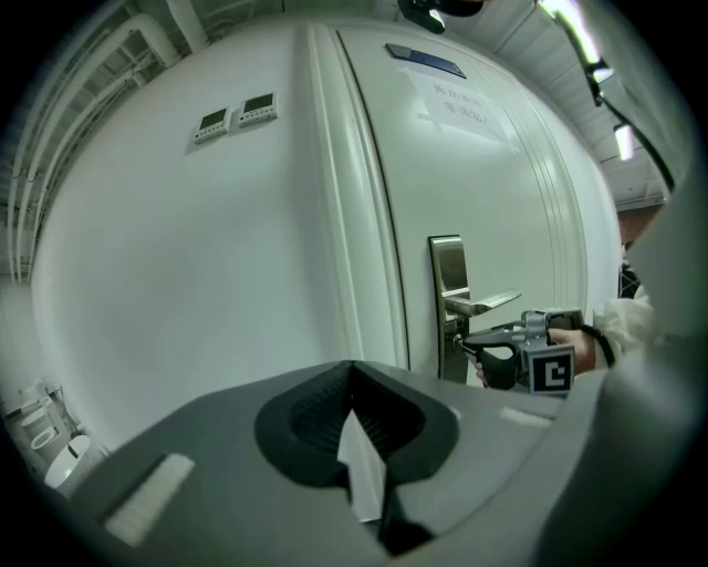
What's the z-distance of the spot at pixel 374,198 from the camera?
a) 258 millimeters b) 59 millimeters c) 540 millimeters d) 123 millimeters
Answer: a
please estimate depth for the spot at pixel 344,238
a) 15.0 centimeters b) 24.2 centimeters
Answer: b
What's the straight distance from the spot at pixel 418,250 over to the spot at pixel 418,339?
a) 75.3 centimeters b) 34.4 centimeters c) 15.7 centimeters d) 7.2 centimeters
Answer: c
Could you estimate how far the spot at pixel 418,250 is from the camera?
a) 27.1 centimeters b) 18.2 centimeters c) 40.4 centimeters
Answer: a
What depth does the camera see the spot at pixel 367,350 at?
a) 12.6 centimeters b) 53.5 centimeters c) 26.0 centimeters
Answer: c
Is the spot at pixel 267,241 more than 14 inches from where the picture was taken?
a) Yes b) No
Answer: b
